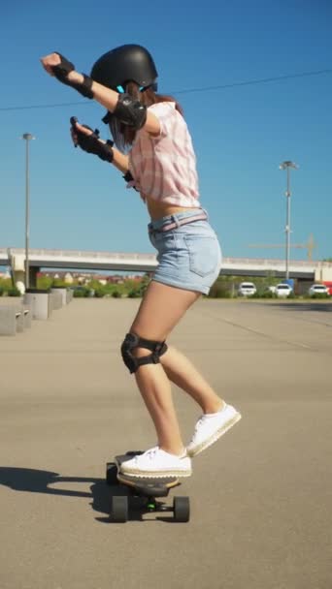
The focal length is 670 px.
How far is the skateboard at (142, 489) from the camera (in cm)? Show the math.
Edge pixels: (110, 501), (190, 501)
True span ≈ 32.5 cm
Apparent span = 190 - 110 = 80 px
Depth = focal length * true span / apparent span = 670 * 32.5 / 80 = 272.2 cm
